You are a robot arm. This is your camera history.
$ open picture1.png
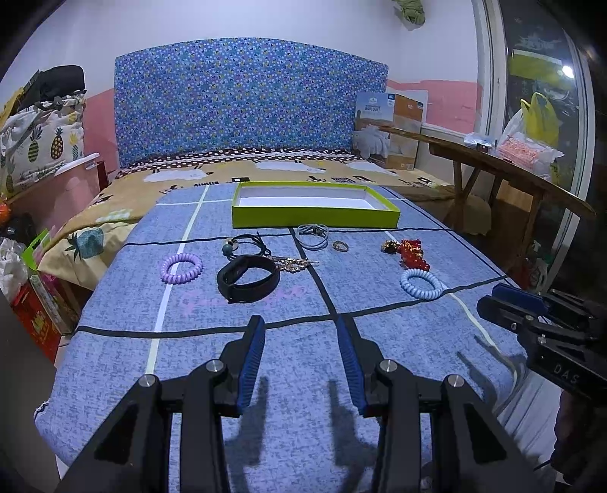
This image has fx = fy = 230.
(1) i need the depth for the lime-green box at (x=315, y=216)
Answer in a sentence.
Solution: From the lens, the lime-green box at (x=315, y=216) is about 35 cm away.
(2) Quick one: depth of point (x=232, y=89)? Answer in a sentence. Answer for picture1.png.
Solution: Point (x=232, y=89) sits 114 cm from the camera.
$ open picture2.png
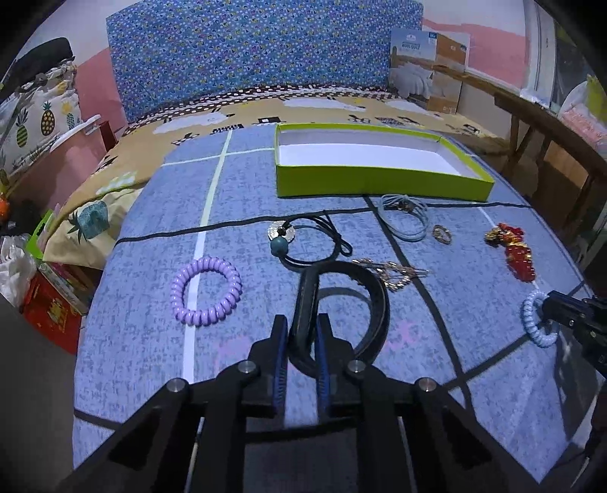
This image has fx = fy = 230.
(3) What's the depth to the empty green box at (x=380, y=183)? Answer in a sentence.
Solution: In camera coordinates, the empty green box at (x=380, y=183) has a depth of 22 cm.
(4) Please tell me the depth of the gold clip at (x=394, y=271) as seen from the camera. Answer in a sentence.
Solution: The z-distance from the camera to the gold clip at (x=394, y=271) is 16 cm.
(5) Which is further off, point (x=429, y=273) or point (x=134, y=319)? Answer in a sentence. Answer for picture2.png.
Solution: Between point (x=429, y=273) and point (x=134, y=319), the more distant from the lens is point (x=429, y=273).
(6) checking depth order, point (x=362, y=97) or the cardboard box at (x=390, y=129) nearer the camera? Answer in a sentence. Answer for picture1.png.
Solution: For point (x=362, y=97) versus the cardboard box at (x=390, y=129), closer to the camera is the cardboard box at (x=390, y=129).
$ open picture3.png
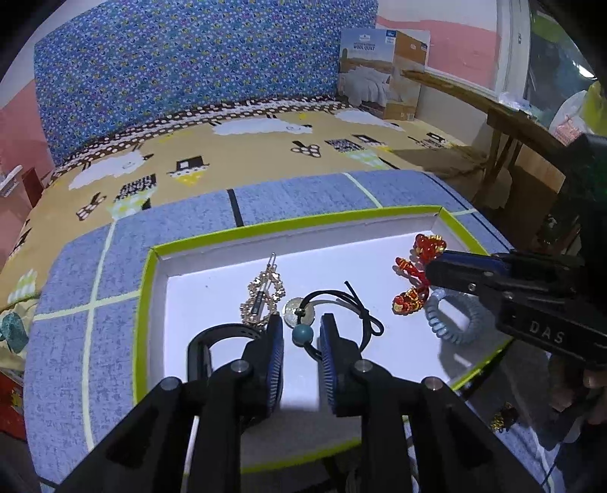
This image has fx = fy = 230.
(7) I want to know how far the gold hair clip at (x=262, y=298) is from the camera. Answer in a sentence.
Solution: The gold hair clip at (x=262, y=298) has a depth from the camera of 16 cm.
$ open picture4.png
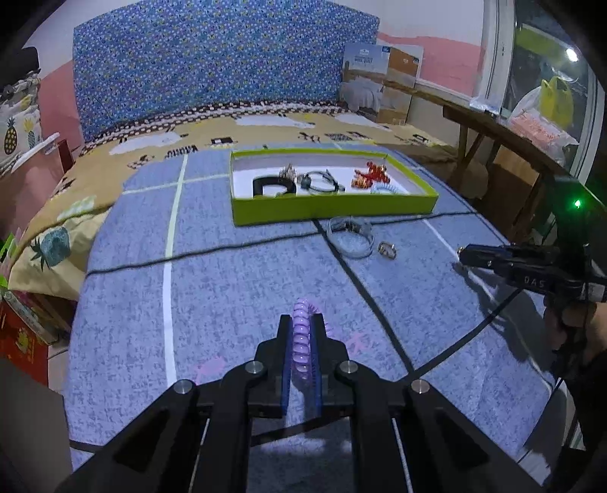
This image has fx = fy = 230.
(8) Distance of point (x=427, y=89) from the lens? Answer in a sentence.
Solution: Point (x=427, y=89) sits 103 cm from the camera.
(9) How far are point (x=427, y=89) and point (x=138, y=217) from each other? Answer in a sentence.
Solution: The segment joining point (x=427, y=89) and point (x=138, y=217) has a length of 166 cm.
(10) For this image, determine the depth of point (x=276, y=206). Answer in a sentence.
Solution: Relative to the camera, point (x=276, y=206) sits at a depth of 23 cm.
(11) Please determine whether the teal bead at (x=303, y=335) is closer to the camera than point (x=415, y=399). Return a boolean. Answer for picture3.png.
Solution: False
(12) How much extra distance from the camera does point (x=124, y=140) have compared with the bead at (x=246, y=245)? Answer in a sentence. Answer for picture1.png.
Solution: Behind the bead at (x=246, y=245), at a greater camera distance, sits point (x=124, y=140), by 74 cm.
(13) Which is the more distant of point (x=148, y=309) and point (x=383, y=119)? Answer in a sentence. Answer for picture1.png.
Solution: Seen from the camera, of point (x=148, y=309) and point (x=383, y=119) the further one is point (x=383, y=119).
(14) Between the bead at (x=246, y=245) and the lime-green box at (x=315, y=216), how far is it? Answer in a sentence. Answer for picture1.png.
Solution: The distance separating the lime-green box at (x=315, y=216) and the bead at (x=246, y=245) is roughly 11 cm.
